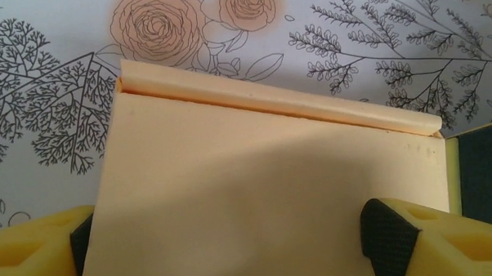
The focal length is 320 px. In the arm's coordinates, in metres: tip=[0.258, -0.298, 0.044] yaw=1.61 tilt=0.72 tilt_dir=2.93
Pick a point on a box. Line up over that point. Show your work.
Box: pixel (263, 174)
Spot straight below the gripper: (239, 217)
Gap right in the picture ~ 0.003 m
Gap up in the picture ~ 0.012 m
Picture right, in the arm's axes = (cos(yaw), sin(yaw)) = (cos(1.61), sin(1.61)) = (-0.039, 0.999)
Picture up, in the arm's axes = (-sin(yaw), cos(yaw)) = (-0.999, -0.039)
Move = gap right * picture right + gap up * picture up = 0.003 * (-0.039, 0.999) + 0.012 * (-0.999, -0.039) = (-0.012, 0.003) m
Target = tip + move = (0.258, -0.298) + (-0.012, 0.003) = (0.246, -0.295) m
Length of the move = sqrt((-0.012)**2 + 0.003**2) = 0.012 m
Lined up before moving (within 0.02 m)? 0.012 < 0.02, so yes
